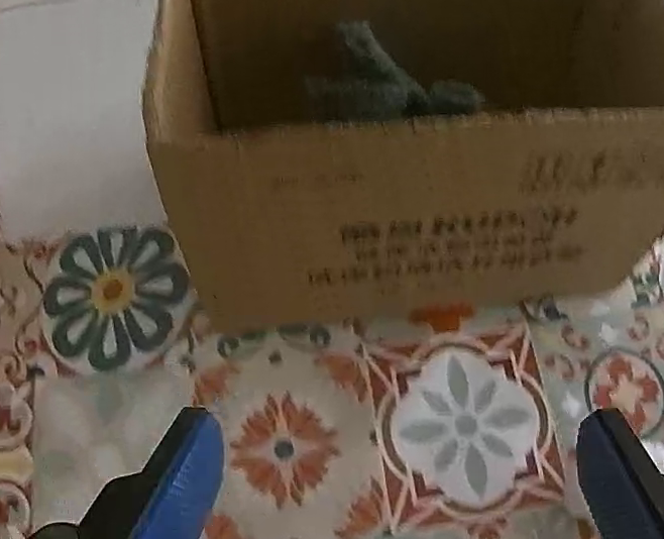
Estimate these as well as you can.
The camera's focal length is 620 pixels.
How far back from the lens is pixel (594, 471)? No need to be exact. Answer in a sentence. In this image, the depth of pixel (594, 471) is roughly 10 centimeters.
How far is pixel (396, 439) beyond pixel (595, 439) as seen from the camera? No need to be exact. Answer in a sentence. In this image, pixel (396, 439) is behind pixel (595, 439) by roughly 20 centimeters.
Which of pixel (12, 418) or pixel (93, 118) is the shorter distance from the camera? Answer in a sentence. Of pixel (93, 118) and pixel (12, 418), the one nearer the lens is pixel (12, 418).
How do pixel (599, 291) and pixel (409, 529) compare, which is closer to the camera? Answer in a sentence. Of pixel (599, 291) and pixel (409, 529), the camera is closer to pixel (409, 529).
